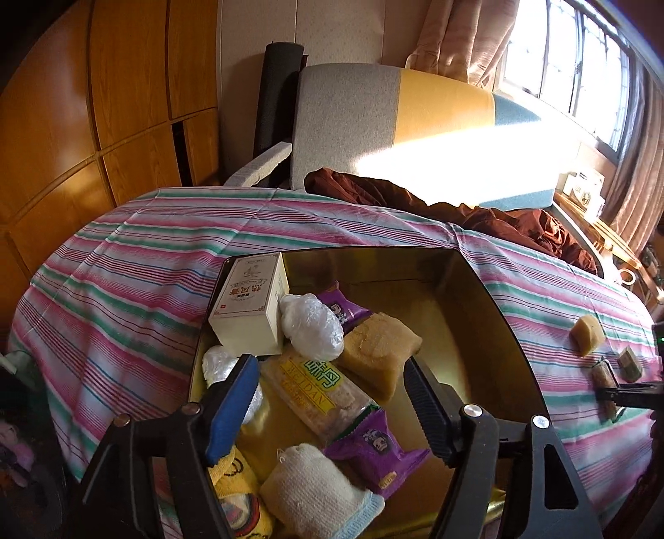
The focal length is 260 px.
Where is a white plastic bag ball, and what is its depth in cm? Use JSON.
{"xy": [311, 328], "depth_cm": 19.6}
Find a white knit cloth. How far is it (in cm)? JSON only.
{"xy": [316, 489], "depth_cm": 11.6}
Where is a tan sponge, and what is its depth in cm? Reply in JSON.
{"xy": [382, 353], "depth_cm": 20.1}
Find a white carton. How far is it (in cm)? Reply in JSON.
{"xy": [249, 311], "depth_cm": 18.8}
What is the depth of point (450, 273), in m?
0.294
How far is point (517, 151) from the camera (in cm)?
67.9
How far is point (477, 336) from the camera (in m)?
0.247
